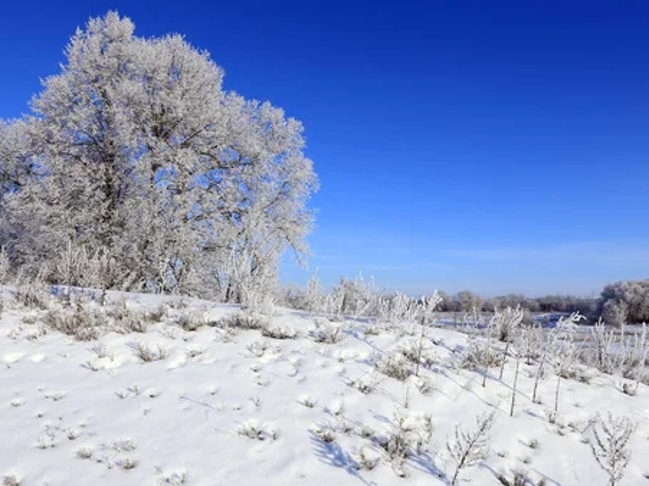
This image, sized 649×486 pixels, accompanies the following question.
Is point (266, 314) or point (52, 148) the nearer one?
point (266, 314)

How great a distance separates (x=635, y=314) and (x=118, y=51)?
54344 mm

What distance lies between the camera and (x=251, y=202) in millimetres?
15851

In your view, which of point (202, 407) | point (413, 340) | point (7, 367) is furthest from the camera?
point (413, 340)

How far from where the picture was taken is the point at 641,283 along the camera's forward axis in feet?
161

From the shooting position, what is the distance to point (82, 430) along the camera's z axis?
11.8 ft

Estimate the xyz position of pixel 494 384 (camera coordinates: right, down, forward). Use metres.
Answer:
(2.10, 1.76, 5.01)

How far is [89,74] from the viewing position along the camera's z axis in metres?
14.3

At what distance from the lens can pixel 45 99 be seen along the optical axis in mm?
13966

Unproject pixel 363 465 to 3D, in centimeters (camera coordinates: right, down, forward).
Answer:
(32, 183, 332)

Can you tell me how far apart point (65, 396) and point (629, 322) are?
55.9 metres

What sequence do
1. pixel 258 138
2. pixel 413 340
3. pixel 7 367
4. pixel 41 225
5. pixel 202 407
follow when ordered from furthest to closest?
pixel 258 138 > pixel 41 225 > pixel 413 340 > pixel 7 367 > pixel 202 407

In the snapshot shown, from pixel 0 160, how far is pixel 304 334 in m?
19.3

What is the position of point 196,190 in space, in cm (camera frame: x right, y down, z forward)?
(-447, -182, 1422)

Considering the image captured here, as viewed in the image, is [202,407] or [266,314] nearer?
[202,407]

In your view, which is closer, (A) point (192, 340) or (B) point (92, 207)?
(A) point (192, 340)

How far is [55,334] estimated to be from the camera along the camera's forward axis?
19.3 ft

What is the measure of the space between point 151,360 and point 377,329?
129 inches

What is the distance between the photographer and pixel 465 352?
5629 millimetres

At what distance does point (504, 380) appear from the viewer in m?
5.17

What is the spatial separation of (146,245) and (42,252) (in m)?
3.99

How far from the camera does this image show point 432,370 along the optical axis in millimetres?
5176

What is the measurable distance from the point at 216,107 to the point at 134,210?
16.0 feet
